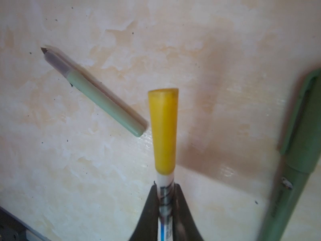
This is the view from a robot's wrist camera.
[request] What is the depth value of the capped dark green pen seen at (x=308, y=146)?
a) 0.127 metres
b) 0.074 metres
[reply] b)
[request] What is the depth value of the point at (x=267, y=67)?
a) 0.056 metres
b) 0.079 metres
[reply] b)
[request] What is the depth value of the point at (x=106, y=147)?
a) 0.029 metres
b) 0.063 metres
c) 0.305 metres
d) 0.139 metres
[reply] d)
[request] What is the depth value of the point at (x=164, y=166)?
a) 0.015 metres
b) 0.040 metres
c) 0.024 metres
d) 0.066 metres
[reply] d)
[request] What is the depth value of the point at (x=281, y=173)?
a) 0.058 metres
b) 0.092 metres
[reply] b)
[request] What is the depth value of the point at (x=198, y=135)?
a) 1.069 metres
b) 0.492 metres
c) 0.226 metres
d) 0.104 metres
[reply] d)
